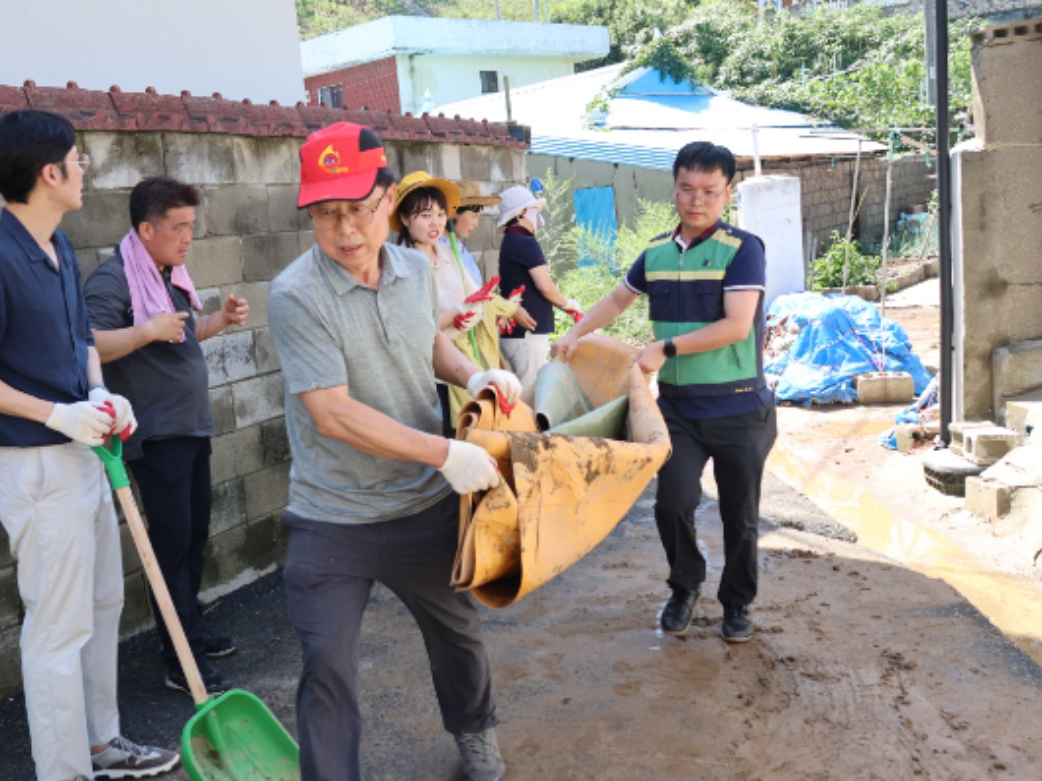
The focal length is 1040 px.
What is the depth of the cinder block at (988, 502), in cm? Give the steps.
Opposite edges: (964, 498), (1011, 498)
Physical size: about 27.3 cm
Size in pixels = 1011 - 964 = 47 px
Distance from the camera = focal length * physical size / size in pixels = 1040 * 27.3 / 47 = 604.1 cm
